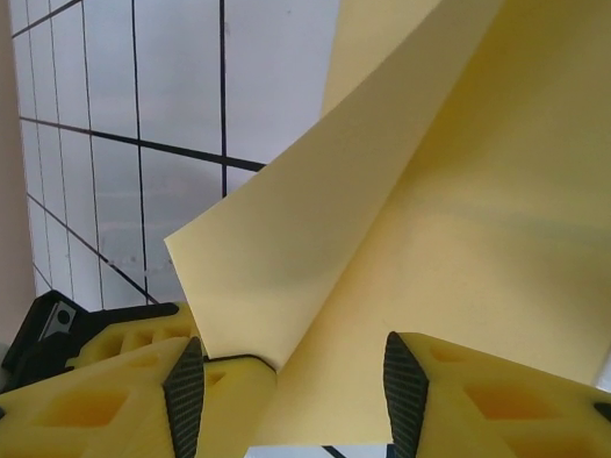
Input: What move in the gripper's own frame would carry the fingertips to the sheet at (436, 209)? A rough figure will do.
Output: 0.04 metres right, 0.01 metres up, 0.04 metres forward
